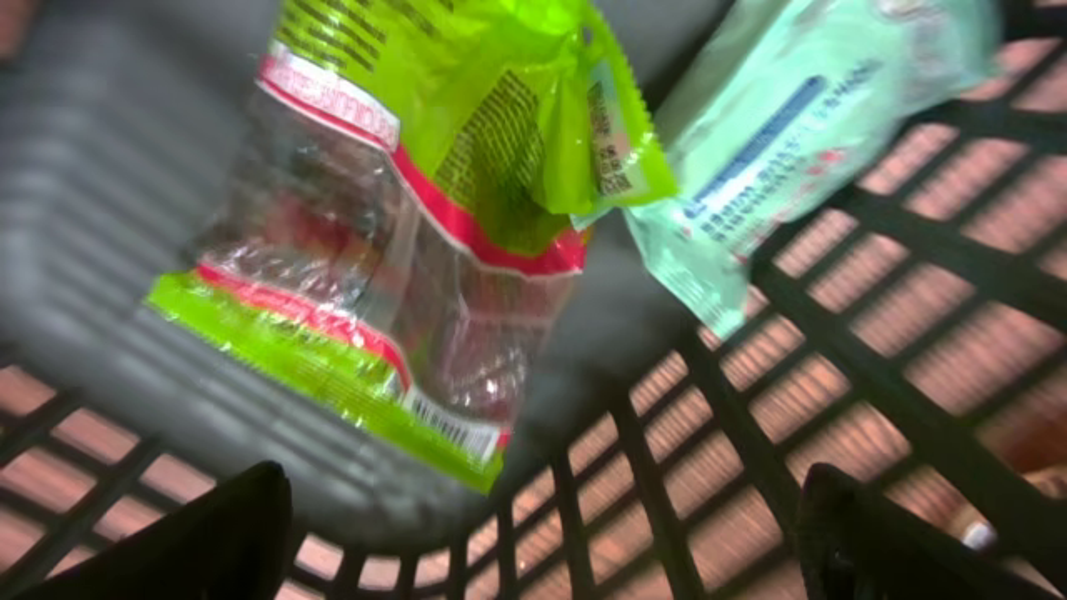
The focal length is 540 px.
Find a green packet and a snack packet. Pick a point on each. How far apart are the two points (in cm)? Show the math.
Green packet: pixel (806, 82), depth ≈ 14.6 cm
Snack packet: pixel (442, 109), depth ≈ 14.8 cm
Offset across the image ≈ 9.9 cm
Depth offset = 14.8 - 14.6 = 0.2 cm
Distance = √(offset across the image² + depth offset²) = √(9.9² + 0.2²) = 9.9 cm
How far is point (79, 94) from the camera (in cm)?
18.4
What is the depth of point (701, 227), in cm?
16.9
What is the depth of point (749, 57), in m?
0.146
